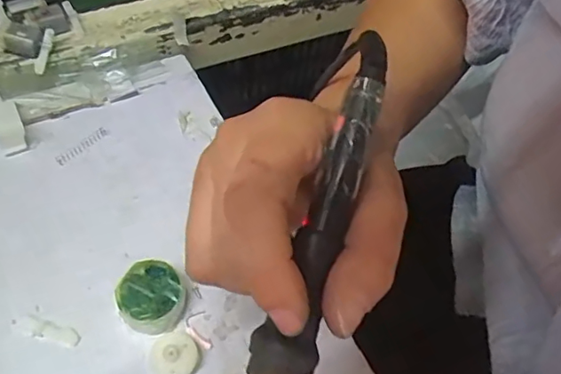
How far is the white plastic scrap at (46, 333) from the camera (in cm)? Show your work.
Endpoints: (11, 321), (80, 339)
Real span ≈ 3.5 cm
Span in the image = sqrt((80 - 11)^2 + (339 - 321)^2) = 71 px
Focal length ≈ 550 px
Distance from the camera = focal length * real span / span in the image = 550 * 3.5 / 71 = 27.1 cm
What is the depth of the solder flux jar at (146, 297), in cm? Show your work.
Endpoints: (150, 258), (150, 335)
Real span ≈ 3.8 cm
Span in the image = 335 - 258 = 77 px
Distance from the camera = focal length * real span / span in the image = 550 * 3.8 / 77 = 27.1 cm
